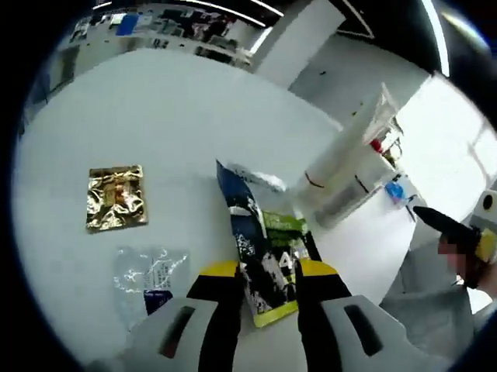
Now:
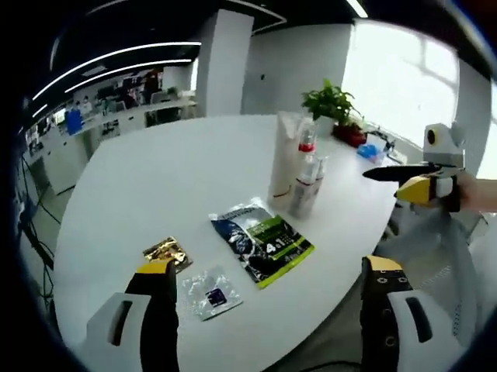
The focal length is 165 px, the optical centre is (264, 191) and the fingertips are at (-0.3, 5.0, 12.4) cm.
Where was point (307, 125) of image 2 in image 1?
[391, 123]
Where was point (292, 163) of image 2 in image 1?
[349, 157]
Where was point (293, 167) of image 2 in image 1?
[347, 162]
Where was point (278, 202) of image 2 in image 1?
[311, 194]
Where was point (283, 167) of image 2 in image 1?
[336, 155]
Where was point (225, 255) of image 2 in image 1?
[206, 237]
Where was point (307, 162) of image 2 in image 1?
[378, 162]
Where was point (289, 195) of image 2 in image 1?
[328, 193]
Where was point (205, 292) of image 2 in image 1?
[145, 287]
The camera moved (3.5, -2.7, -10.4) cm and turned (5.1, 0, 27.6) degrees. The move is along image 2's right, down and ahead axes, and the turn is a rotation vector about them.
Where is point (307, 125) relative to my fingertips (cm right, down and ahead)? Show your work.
In image 1: (391, 123)
Lens distortion: too large to triangulate
Depth ≈ 28.0 cm
Right of the camera ≈ 7.8 cm
Down from the camera ≈ -12.0 cm
Offset = (right, down, depth) − fingertips = (7.8, -12.0, 28.0) − (-0.3, 5.0, 12.4) = (8.1, -17.0, 15.6) cm
If I closed now, would that point be between the fingertips? no
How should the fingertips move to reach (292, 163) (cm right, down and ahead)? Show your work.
In image 1: (349, 157)
Lens distortion: too large to triangulate
Depth ≈ 28.2 cm
Right of the camera = (x − centre x) × depth ÷ focal length = (292 − 264) × 28.2 ÷ 165 = 4.8 cm
Down from the camera = (y − centre y) × depth ÷ focal length = (163 − 191) × 28.2 ÷ 165 = -4.8 cm
Offset = (right, down, depth) − fingertips = (4.8, -4.8, 28.2) − (-0.3, 5.0, 12.4) = (5.1, -9.8, 15.8) cm
If I closed now, would that point be between the fingertips? no
